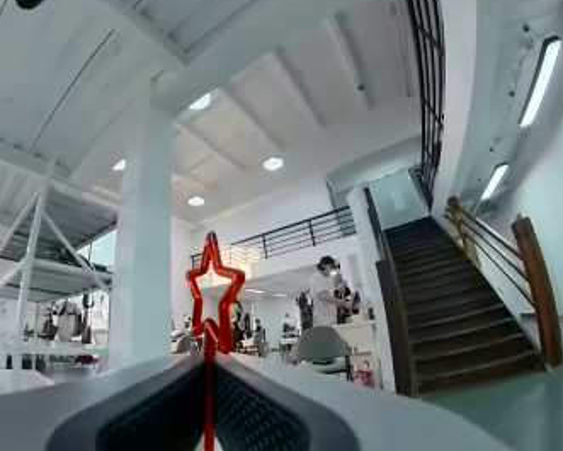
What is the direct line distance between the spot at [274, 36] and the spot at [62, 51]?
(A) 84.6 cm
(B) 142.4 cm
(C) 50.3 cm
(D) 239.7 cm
B
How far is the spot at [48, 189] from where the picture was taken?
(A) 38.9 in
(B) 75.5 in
A
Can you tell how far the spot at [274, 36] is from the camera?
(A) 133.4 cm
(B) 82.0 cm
A
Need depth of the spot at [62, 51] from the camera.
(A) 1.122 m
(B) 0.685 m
A
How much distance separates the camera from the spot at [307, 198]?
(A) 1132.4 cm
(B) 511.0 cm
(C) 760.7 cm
C
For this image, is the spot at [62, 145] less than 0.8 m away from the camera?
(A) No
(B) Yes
A
